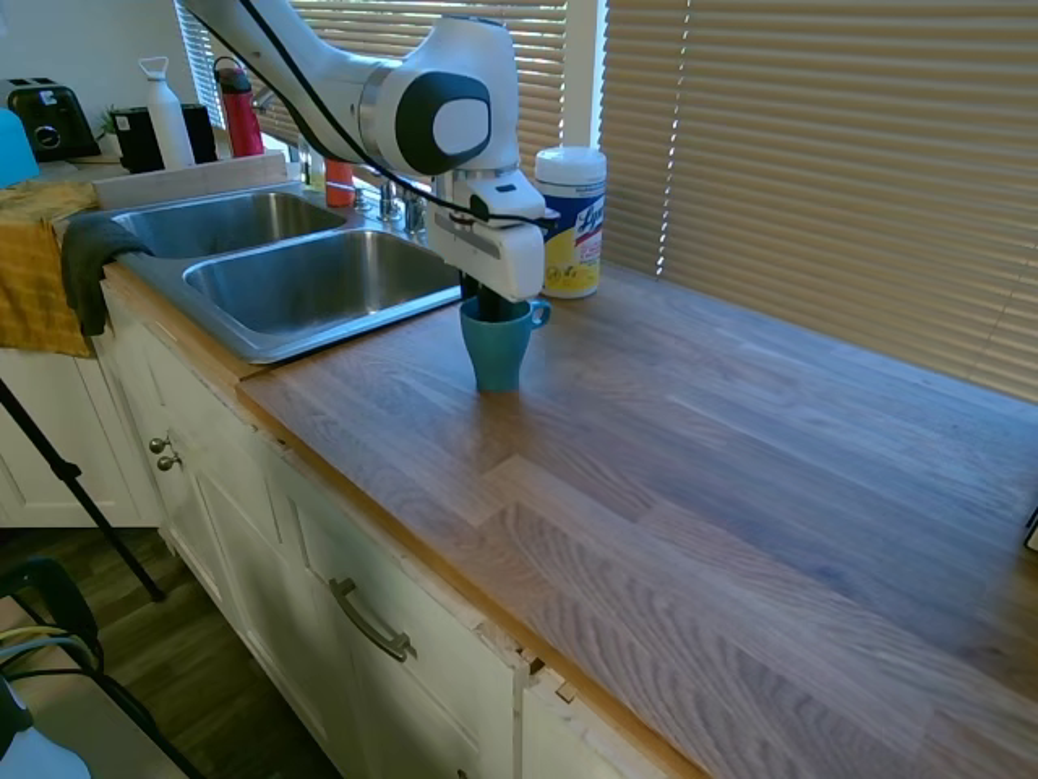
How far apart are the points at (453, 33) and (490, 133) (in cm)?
8.7
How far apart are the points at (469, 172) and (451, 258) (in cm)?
13.1
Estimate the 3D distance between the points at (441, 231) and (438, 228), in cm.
0.8
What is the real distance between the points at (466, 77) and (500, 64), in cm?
5.3
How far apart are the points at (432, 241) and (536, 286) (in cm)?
18.3
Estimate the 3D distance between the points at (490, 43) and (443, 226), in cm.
21.4
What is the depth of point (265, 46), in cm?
50.9
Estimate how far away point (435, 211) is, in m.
0.73
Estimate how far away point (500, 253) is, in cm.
64.3
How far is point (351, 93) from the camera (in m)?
0.54
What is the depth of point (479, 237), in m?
0.67
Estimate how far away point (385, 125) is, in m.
0.53
